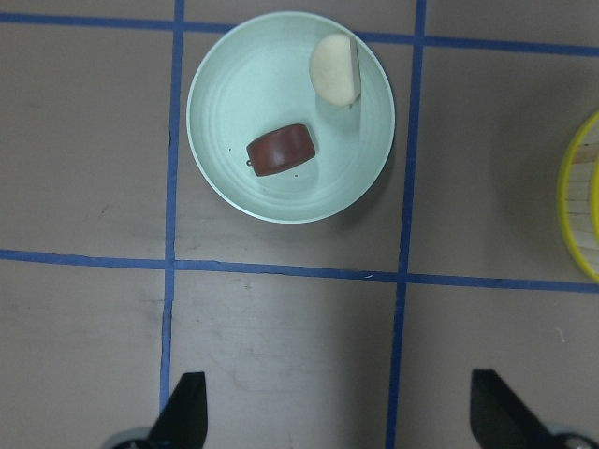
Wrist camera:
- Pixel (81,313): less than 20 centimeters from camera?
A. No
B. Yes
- A
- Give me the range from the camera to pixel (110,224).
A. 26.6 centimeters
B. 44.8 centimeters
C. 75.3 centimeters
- B
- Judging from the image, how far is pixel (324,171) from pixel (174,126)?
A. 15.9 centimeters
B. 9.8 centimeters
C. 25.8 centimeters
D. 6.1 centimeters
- A
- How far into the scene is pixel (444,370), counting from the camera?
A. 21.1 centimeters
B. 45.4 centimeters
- B
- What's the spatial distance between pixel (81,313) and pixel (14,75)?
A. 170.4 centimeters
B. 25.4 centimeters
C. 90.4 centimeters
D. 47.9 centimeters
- B
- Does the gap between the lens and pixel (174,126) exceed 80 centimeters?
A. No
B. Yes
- A
